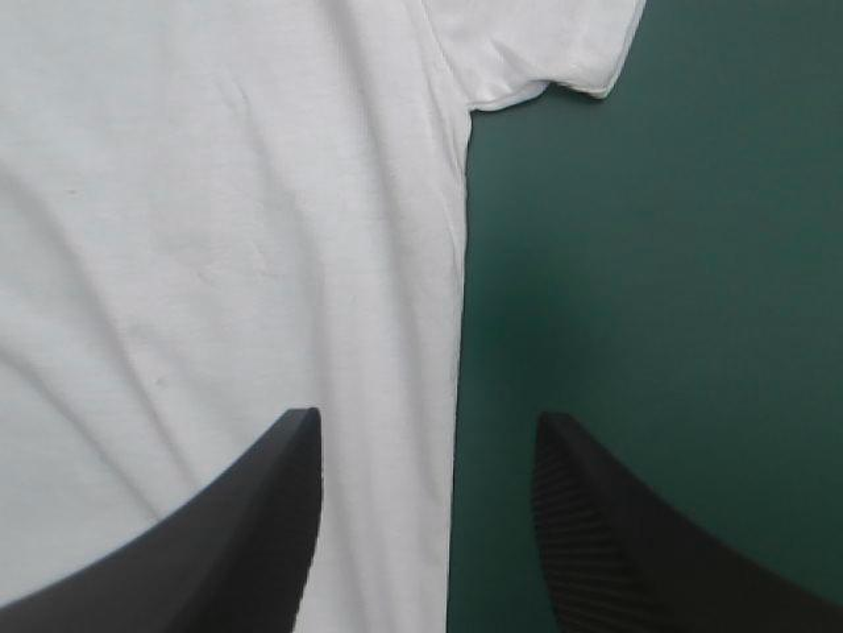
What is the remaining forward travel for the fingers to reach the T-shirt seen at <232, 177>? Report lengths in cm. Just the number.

17.8

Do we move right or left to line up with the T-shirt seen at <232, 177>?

left

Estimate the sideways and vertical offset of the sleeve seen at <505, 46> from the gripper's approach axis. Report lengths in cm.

right 3.3; up 7.0

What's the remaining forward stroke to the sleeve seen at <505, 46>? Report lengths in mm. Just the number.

184

